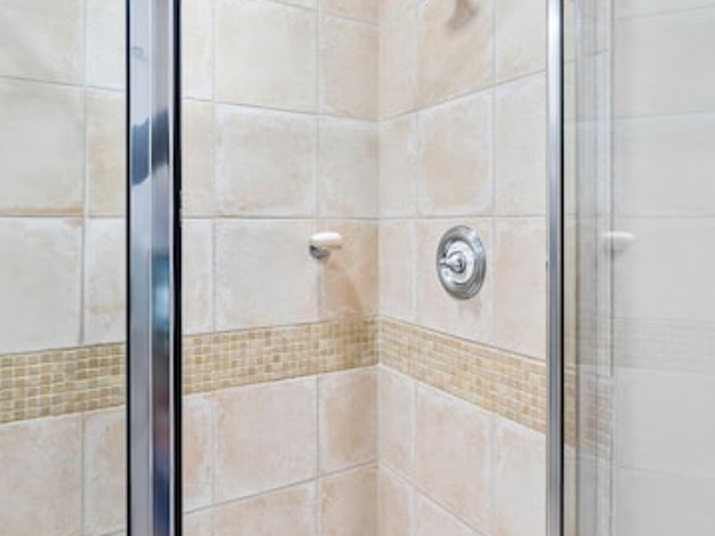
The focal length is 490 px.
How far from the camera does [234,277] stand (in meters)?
1.32

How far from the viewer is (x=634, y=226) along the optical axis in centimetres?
74

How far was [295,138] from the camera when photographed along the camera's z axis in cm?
136

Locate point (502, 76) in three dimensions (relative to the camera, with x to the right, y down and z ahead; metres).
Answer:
(0.34, -0.44, 1.09)

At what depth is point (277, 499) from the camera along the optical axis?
143 cm

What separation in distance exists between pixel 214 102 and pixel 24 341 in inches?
26.9

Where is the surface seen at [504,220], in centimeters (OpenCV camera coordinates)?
(34, -11, 112)

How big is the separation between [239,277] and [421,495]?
0.78 metres

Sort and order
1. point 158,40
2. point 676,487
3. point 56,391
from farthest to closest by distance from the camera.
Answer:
point 56,391
point 676,487
point 158,40

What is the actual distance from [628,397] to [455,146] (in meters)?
0.71

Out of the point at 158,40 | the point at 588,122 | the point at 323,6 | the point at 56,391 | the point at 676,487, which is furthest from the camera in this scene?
the point at 323,6

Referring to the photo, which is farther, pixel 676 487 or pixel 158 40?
pixel 676 487

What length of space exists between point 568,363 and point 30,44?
122 centimetres

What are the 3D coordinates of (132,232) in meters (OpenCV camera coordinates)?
(-0.26, -0.04, 0.58)

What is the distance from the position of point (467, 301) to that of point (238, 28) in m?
0.93

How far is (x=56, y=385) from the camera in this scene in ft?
3.46

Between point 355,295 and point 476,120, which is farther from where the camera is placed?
point 355,295

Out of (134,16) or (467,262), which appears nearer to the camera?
(134,16)

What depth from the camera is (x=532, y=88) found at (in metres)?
1.02

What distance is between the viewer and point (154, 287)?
1.87 feet

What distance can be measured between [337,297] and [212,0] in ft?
2.85

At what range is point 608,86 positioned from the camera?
77cm

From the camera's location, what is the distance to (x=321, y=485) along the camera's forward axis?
1497 millimetres
